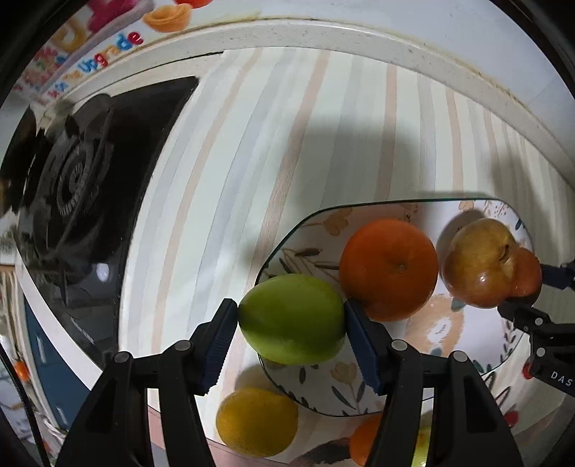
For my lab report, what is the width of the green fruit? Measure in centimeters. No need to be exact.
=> roughly 5 centimeters
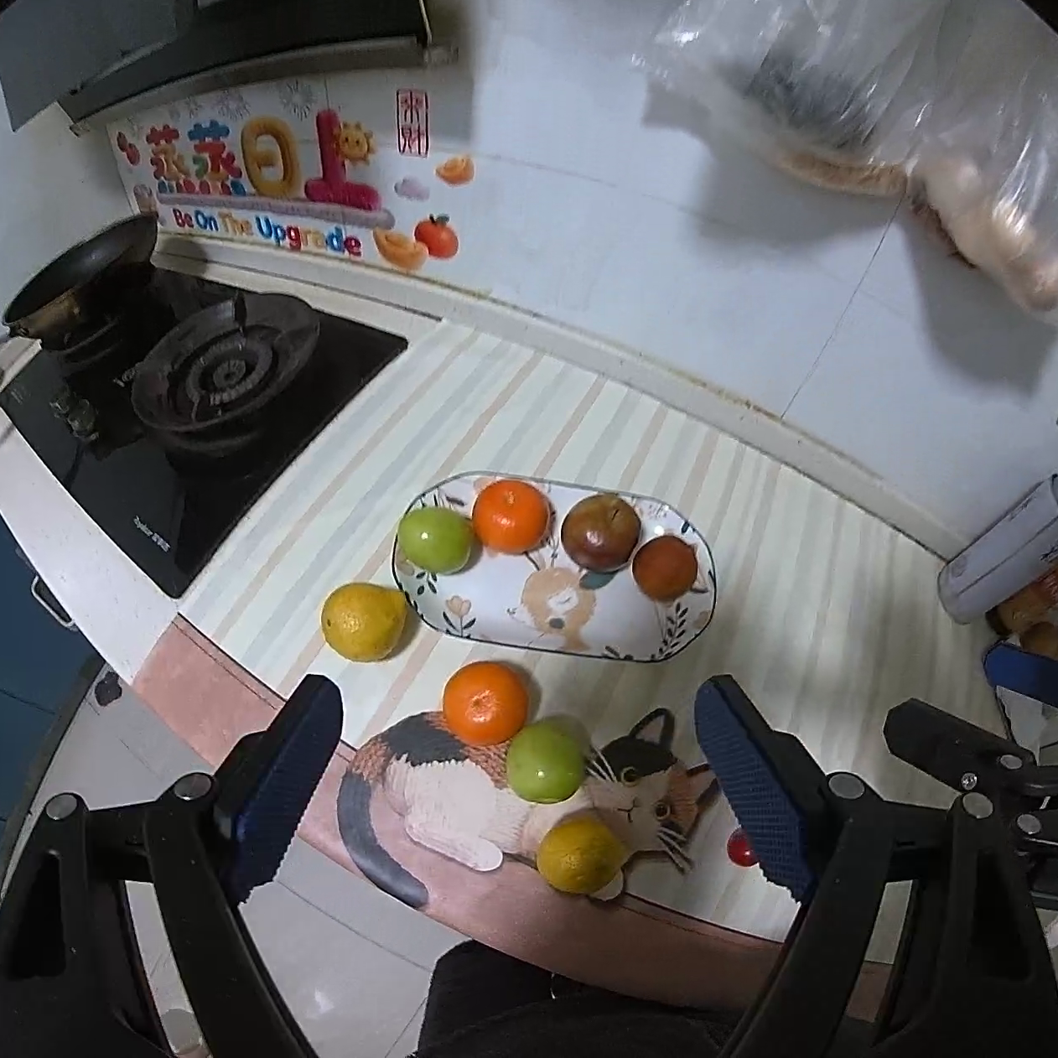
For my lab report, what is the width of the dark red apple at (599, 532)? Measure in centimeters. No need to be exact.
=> roughly 6 centimeters
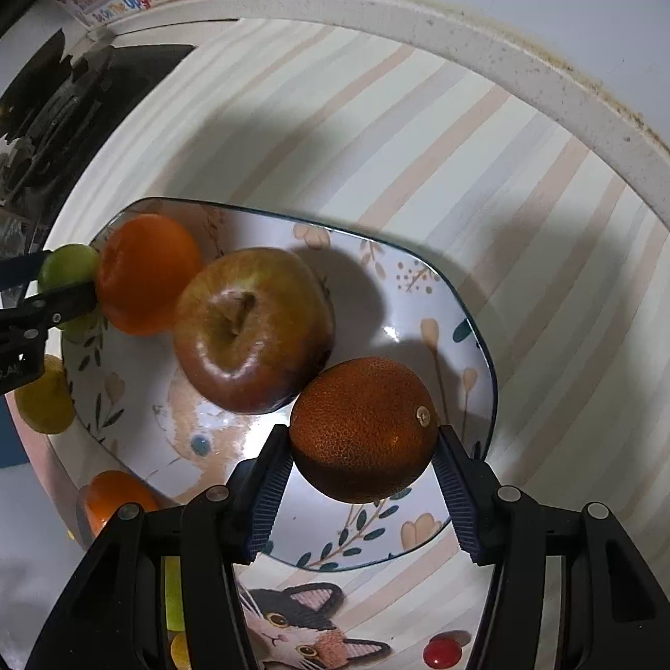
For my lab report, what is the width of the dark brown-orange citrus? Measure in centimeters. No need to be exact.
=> roughly 5 centimeters
